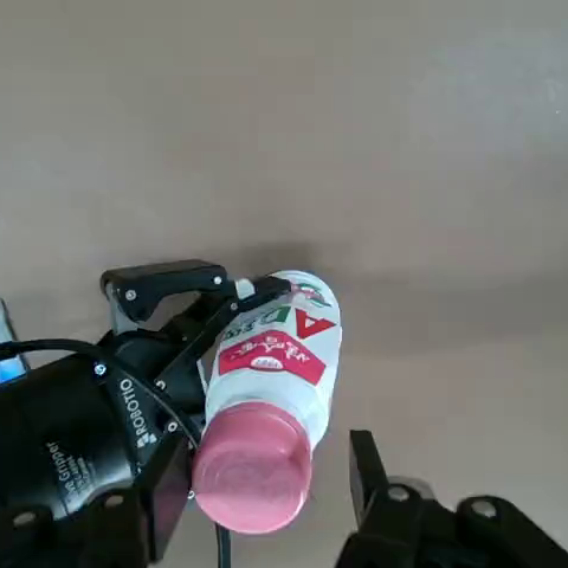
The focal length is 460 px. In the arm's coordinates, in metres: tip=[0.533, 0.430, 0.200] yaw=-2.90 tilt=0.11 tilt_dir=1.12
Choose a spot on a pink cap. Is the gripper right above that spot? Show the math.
Pink cap: pixel (251, 465)
Spot straight below the gripper: (272, 446)
Offset right in the image ~ -0.006 m
Offset up in the image ~ -0.003 m
Image right, in the arm's axes = (cos(yaw), sin(yaw)) = (cos(-2.90), sin(-2.90)) = (-0.971, -0.239)
Image up, in the arm's axes = (-sin(yaw), cos(yaw)) = (0.239, -0.971)
Move = offset right * image right + offset up * image up = -0.006 * (-0.971, -0.239) + (-0.003) * (0.239, -0.971) = (0.005, 0.004) m
Target = tip + move = (0.533, 0.430) + (0.005, 0.004) = (0.538, 0.434) m
Length of the move = sqrt(0.005**2 + 0.004**2) = 0.006 m
Lined up (within 0.02 m)? 0.006 < 0.02, so yes
